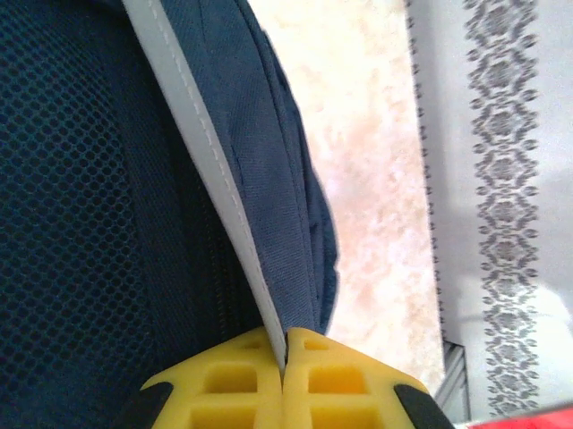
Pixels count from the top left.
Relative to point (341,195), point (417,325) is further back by 137 mm.
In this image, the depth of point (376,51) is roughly 361 mm.
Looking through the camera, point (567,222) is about 432 mm away.
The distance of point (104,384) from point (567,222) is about 529 mm.
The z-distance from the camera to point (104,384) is 86 mm.
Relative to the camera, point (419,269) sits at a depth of 465 mm.
